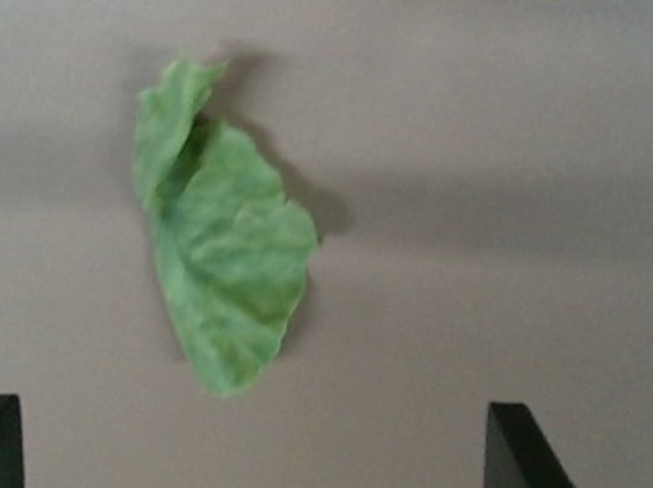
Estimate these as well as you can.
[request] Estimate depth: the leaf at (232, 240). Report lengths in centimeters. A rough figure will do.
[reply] approx. 31 cm
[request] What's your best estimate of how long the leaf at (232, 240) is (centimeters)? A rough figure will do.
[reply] approx. 12 cm
